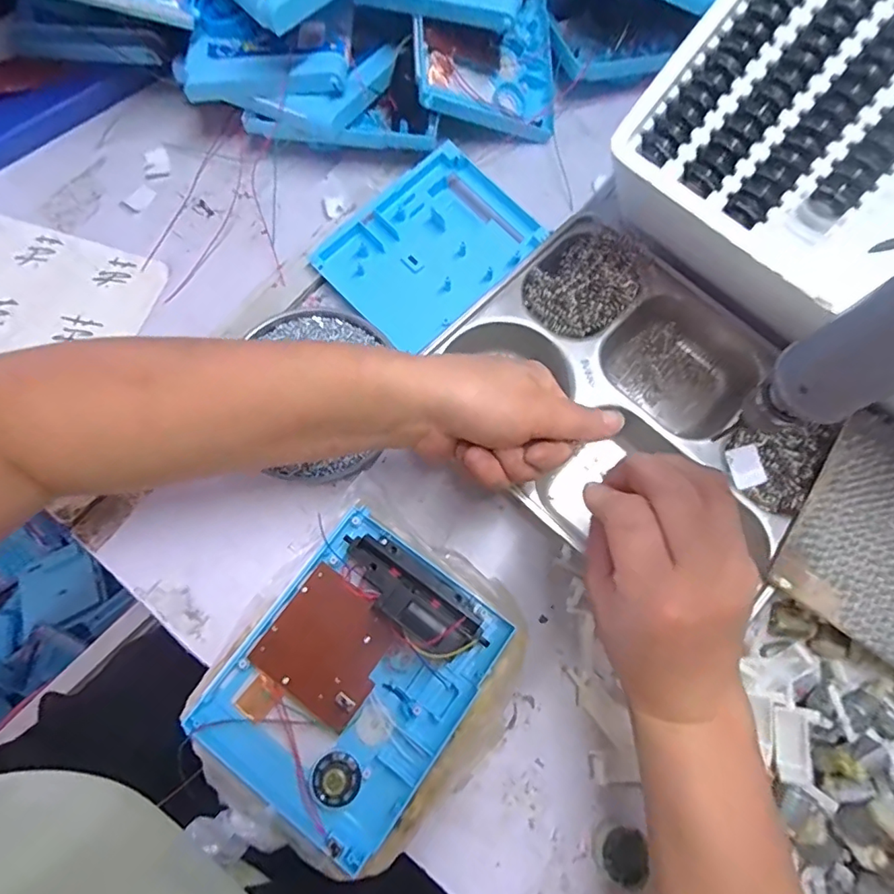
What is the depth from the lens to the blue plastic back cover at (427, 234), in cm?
43.7
